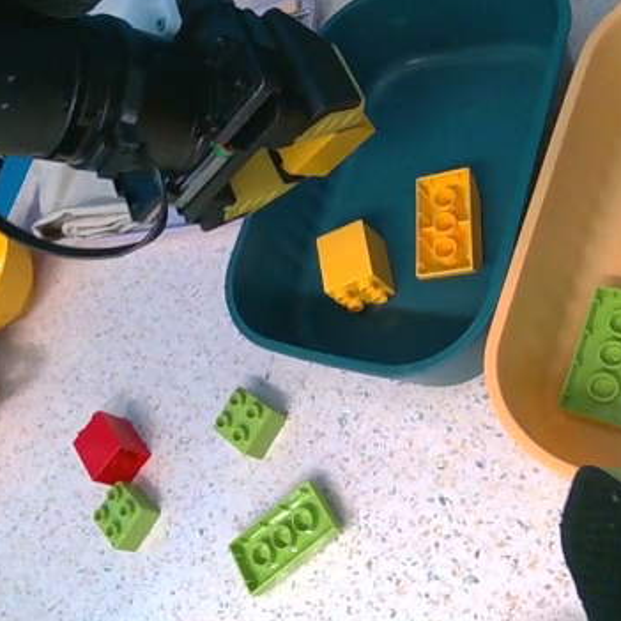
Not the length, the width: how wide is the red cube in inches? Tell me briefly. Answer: The width across the red cube works out to 1.9 inches.
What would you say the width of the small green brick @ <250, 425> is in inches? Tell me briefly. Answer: The width of the small green brick @ <250, 425> is 1.4 inches.
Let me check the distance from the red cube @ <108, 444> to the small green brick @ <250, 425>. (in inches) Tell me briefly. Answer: The Euclidean distance from the red cube @ <108, 444> to the small green brick @ <250, 425> measures 4.2 inches.
